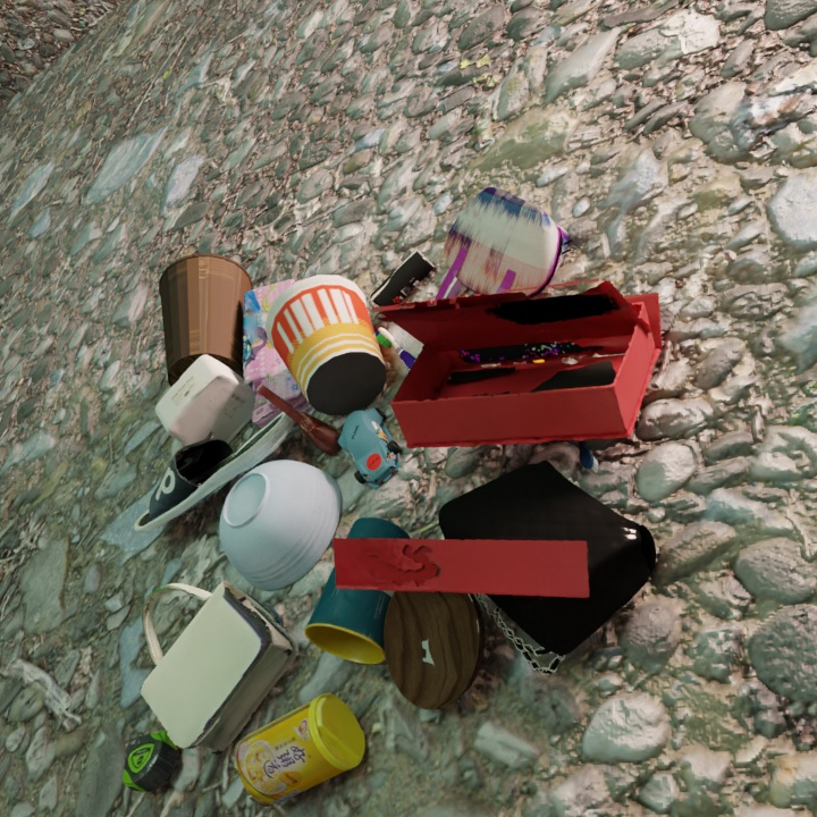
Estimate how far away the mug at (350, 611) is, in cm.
97.8
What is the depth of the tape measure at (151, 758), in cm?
108.8
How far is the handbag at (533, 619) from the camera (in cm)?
84.6
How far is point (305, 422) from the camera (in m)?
1.145
